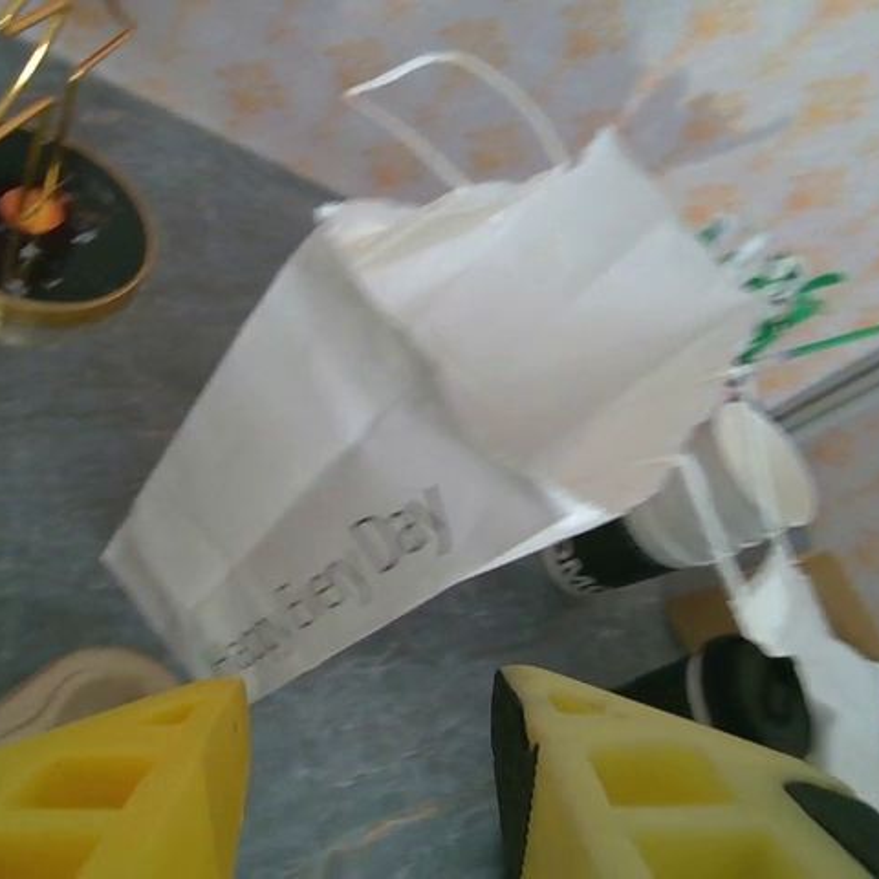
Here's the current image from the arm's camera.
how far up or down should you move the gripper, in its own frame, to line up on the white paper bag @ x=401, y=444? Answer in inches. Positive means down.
1.0
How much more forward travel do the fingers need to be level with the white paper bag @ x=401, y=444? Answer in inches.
5.1
